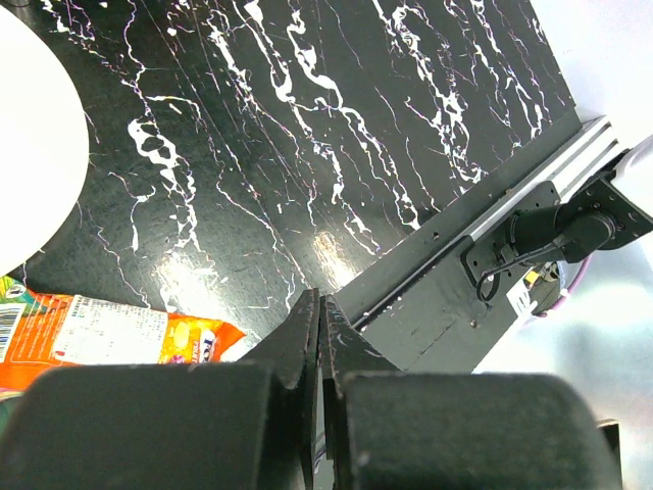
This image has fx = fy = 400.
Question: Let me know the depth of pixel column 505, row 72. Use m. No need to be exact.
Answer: Roughly 0.51 metres

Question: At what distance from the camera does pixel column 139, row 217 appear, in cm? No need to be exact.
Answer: Roughly 29 centimetres

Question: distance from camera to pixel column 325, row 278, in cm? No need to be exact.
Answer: Roughly 36 centimetres

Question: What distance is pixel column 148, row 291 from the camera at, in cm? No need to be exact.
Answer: Roughly 29 centimetres

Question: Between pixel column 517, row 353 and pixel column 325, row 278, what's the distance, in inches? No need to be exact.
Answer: Roughly 10 inches

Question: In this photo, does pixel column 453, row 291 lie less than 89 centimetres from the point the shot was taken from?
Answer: Yes

